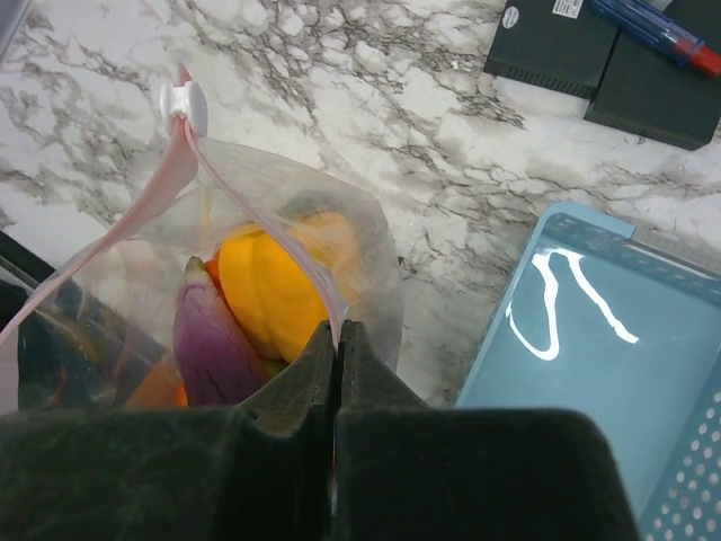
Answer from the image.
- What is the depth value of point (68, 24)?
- 49.3 centimeters.
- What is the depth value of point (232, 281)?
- 14.6 centimeters.
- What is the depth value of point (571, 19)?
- 38.6 centimeters.
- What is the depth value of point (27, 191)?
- 49.8 centimeters.
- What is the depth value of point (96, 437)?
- 3.2 centimeters.
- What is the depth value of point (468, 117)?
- 42.3 centimeters.
